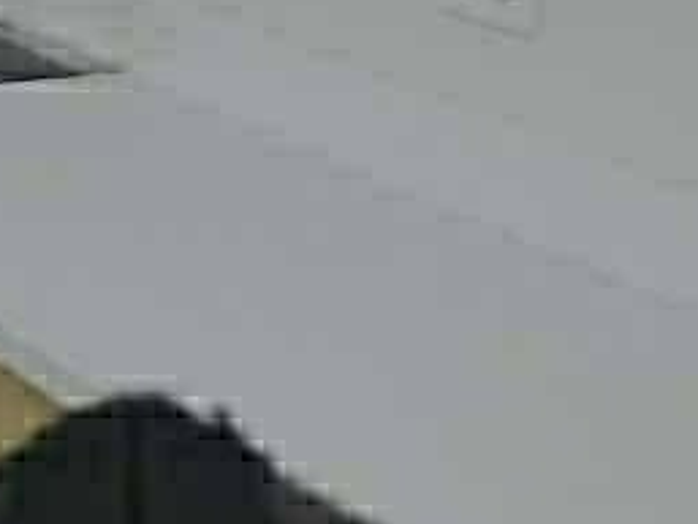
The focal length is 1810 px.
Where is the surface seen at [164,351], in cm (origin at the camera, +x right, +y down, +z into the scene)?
(-13.4, 6.5, 131.3)

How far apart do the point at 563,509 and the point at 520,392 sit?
0.173 metres

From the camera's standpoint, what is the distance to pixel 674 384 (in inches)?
54.20

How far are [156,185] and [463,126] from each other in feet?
0.933

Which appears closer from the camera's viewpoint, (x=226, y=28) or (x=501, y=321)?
(x=501, y=321)

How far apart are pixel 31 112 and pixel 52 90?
86 millimetres

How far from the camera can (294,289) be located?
1.462 meters

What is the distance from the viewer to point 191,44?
6.309ft

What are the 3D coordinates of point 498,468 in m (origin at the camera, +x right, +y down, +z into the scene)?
(0.098, 0.137, 1.205)

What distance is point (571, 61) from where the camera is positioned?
1.580 metres

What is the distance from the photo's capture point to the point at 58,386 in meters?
1.273

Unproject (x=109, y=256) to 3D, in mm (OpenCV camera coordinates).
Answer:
(-195, -5, 1473)

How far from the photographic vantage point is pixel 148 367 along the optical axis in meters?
1.276

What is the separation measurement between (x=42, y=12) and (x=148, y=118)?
322 mm

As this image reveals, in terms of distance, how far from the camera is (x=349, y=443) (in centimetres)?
121.1

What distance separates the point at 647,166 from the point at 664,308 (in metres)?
0.120

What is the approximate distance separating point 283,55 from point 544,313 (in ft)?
1.582

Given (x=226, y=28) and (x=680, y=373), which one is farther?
(x=226, y=28)

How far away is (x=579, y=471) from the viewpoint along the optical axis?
1217 mm

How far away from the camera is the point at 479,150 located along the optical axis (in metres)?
1.671
